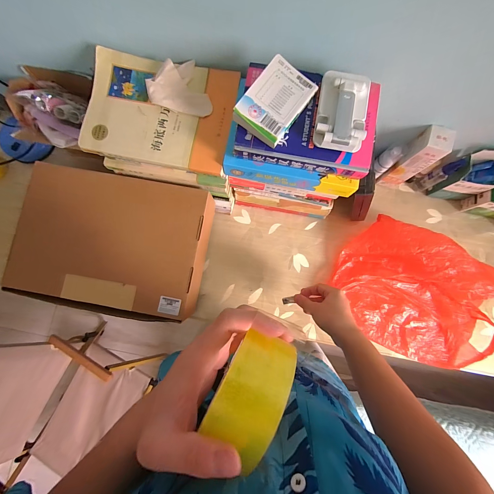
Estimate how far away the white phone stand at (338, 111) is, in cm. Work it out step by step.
Endpoints: (349, 73), (337, 150)
Real span ≈ 10.4 cm
Apparent span = √((349 − 337)² + (150 − 73)²) = 78 px
Focal length ≈ 250 px
Distance = focal length × real span / apparent span = 250 × 10.4 / 78 = 33.3 cm
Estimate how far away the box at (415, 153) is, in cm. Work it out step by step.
Endpoints: (384, 185), (451, 129)
Real span ≈ 18.4 cm
Apparent span = √((451 − 384)² + (185 − 129)²) = 87 px
Distance = focal length × real span / apparent span = 250 × 18.4 / 87 = 52.9 cm
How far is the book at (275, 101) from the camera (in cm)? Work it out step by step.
Endpoints: (298, 71), (250, 133)
Real span ≈ 10.5 cm
Apparent span = √((298 − 250)² + (133 − 71)²) = 78 px
Distance = focal length × real span / apparent span = 250 × 10.5 / 78 = 33.7 cm
